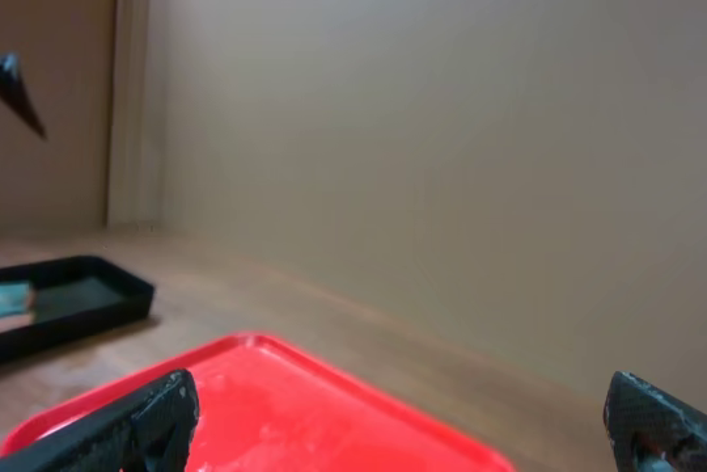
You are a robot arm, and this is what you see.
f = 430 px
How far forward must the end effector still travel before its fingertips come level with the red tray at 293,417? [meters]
approximately 0.264 meters
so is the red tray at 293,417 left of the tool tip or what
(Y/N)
Y
